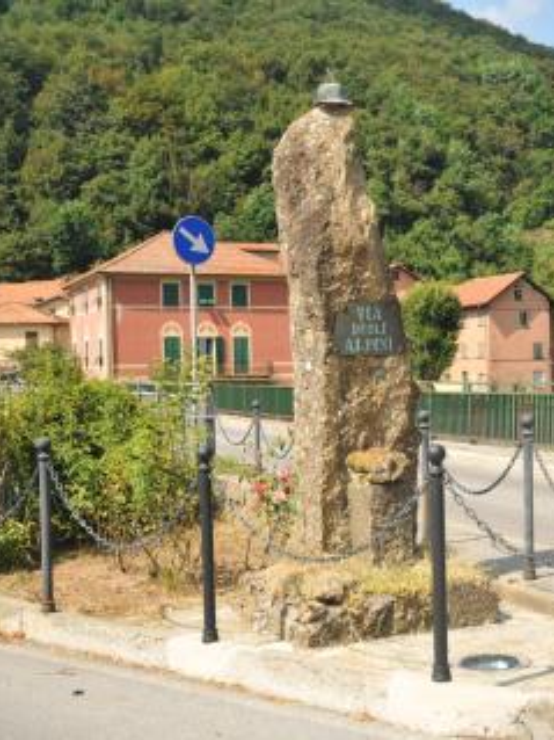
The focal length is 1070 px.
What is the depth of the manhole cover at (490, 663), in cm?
619.1
